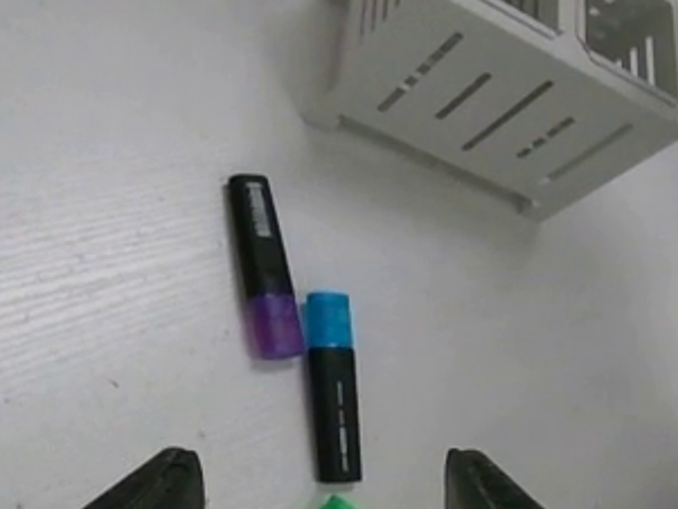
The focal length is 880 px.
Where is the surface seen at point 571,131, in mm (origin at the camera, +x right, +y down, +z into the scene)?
(135, -70, 521)

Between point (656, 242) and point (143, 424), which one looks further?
point (656, 242)

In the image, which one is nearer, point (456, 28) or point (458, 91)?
point (456, 28)

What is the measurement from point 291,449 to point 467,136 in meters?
0.215

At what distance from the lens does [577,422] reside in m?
0.561

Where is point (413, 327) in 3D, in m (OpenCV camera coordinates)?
(0.044, 0.044, 0.522)

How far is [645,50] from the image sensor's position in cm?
54.4

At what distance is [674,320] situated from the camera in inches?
25.56

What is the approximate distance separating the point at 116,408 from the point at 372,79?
22.5cm

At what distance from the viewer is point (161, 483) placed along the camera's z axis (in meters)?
0.121

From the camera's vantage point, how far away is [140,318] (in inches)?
17.26

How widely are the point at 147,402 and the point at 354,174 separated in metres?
0.197

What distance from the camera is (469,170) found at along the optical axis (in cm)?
56.5

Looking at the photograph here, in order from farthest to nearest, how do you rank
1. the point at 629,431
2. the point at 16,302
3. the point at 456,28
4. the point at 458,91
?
the point at 629,431
the point at 458,91
the point at 456,28
the point at 16,302

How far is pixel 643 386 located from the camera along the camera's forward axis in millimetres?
606

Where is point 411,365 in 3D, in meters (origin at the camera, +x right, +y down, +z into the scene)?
(0.042, 0.065, 0.511)

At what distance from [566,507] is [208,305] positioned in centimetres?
25.6

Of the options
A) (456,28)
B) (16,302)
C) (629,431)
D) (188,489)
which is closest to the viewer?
(188,489)

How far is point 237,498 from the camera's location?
16.80 inches

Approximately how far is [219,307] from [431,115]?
6.59 inches

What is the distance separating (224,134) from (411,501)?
22.9 cm

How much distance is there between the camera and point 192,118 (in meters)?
0.499
